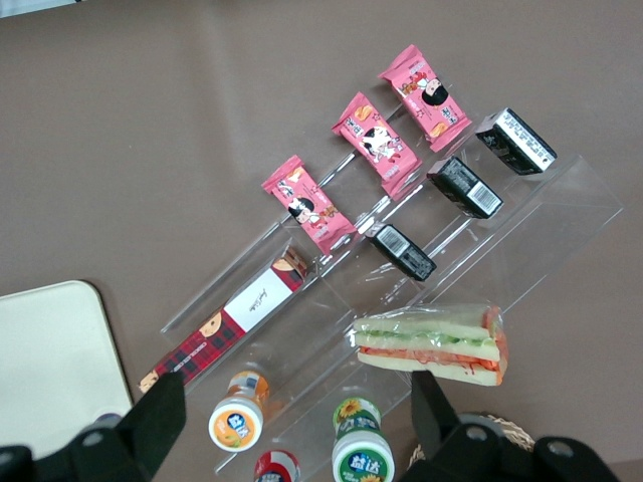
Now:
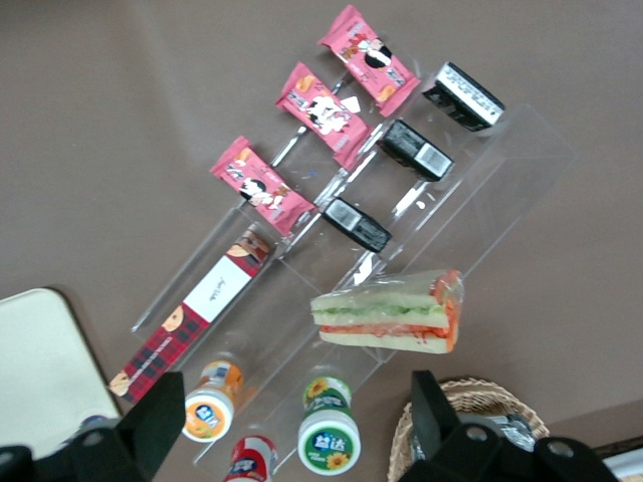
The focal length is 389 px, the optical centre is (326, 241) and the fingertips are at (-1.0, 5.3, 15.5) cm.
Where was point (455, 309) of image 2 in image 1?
[502, 344]
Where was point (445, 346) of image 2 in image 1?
[495, 379]
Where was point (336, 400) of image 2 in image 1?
[370, 422]
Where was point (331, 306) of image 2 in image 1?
[374, 329]
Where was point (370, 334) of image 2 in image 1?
[413, 360]
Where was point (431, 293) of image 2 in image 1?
[483, 326]
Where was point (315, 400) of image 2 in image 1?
[349, 420]
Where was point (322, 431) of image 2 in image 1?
[358, 451]
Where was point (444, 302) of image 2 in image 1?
[494, 336]
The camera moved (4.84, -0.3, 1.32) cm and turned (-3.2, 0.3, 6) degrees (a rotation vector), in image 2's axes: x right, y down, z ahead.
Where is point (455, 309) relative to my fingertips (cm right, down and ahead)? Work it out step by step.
Same point in image 1: (502, 344)
Lens distortion: small
Without the rotation = (502, 344) rotated by (3.2, -0.3, -6) degrees = (506, 302)
Parallax in x = 506 - 455 = 51 px
Pixels from centre = 506 - 326 = 180 px
Depth = (focal length · move right - pixels from centre · move ahead) / parallax = (389 · 4.84 - 180 · 1.32) / 51 = (1882.76 - 237.6) / 51 = 1645.16 / 51 = 32.3 cm
Right of the camera = (x - centre x) · depth / focal length = (455 - 326) · 32.3 / 389 = 10.7 cm
Down from the camera = (y - centre y) · depth / focal length = (309 - 241) · 32.3 / 389 = 5.6 cm
Offset = (right, down, depth) - fingertips = (10.7, 5.6, 32.3) - (-1.0, 5.3, 15.5) = (11.7, 0.3, 16.8) cm
Between the fingers? no
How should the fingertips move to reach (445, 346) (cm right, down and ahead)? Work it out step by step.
Same point in image 1: (495, 379)
Lens distortion: small
Without the rotation = (495, 379) rotated by (3.2, -0.3, -6) degrees = (502, 337)
Parallax in x = 502 - 445 = 57 px
Pixels from centre = 502 - 326 = 176 px
Depth = (focal length · move right - pixels from centre · move ahead) / parallax = (389 · 4.84 - 176 · 1.32) / 57 = (1882.76 - 232.32) / 57 = 1650.44 / 57 = 29.0 cm
Right of the camera = (x - centre x) · depth / focal length = (445 - 326) · 29.0 / 389 = 8.9 cm
Down from the camera = (y - centre y) · depth / focal length = (346 - 241) · 29.0 / 389 = 7.8 cm
Offset = (right, down, depth) - fingertips = (8.9, 7.8, 29.0) - (-1.0, 5.3, 15.5) = (9.9, 2.5, 13.5) cm
Between the fingers? no
